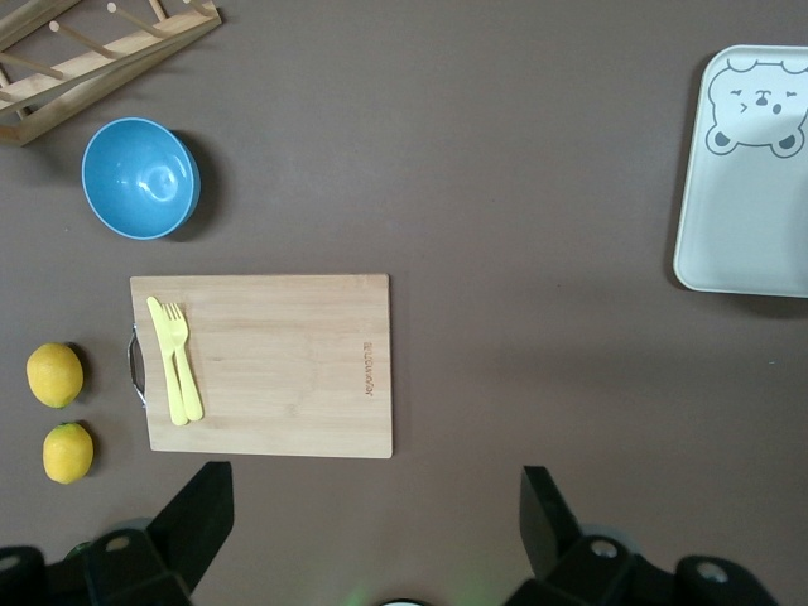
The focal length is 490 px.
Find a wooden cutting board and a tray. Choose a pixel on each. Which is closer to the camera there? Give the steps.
Wooden cutting board: pixel (279, 366), depth ≈ 62.2 cm
Tray: pixel (745, 215), depth ≈ 55.4 cm
Compare the depths: 55.4 < 62.2
Answer: tray
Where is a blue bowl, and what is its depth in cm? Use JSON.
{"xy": [140, 177], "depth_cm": 58.5}
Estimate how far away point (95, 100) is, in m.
0.585
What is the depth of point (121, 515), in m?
0.691
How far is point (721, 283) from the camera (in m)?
0.567
